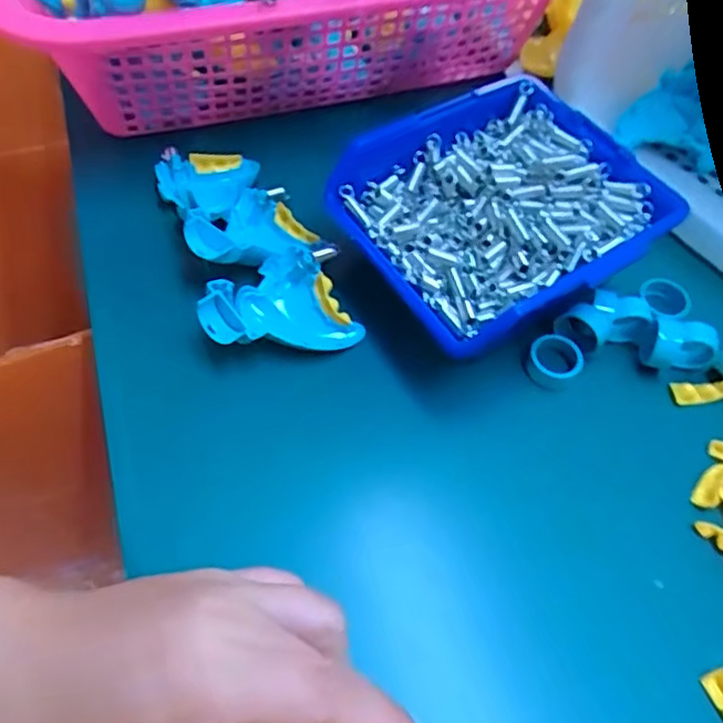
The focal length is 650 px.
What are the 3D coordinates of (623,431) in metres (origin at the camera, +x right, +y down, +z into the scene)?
(0.127, 0.034, 0.319)

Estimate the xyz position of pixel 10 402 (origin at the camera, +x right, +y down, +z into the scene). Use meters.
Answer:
(-0.227, 0.026, 0.422)

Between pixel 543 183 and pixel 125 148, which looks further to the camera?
pixel 125 148

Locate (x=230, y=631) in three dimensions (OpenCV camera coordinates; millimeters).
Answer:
(-41, 86, 207)

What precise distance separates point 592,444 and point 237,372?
0.578 feet

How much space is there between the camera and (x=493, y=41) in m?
0.417

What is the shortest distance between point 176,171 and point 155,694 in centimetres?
27.9

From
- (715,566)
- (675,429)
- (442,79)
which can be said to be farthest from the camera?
(442,79)

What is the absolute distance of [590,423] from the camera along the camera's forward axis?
0.321m

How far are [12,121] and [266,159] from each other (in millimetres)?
565

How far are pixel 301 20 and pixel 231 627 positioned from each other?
28.8 centimetres

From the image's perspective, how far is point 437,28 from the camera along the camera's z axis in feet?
1.251

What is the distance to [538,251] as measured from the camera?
318mm

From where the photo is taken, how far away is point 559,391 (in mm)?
326

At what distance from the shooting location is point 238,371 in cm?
32.1

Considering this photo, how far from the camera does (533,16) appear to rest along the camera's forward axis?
411 millimetres

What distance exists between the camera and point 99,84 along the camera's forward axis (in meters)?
0.349

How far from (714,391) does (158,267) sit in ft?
0.970

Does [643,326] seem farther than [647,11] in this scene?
No

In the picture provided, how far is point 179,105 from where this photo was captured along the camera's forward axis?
38.1cm

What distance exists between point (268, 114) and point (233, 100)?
0.090ft

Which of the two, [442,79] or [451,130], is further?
[442,79]

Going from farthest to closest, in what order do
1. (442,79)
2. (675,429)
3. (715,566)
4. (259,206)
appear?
1. (442,79)
2. (259,206)
3. (675,429)
4. (715,566)
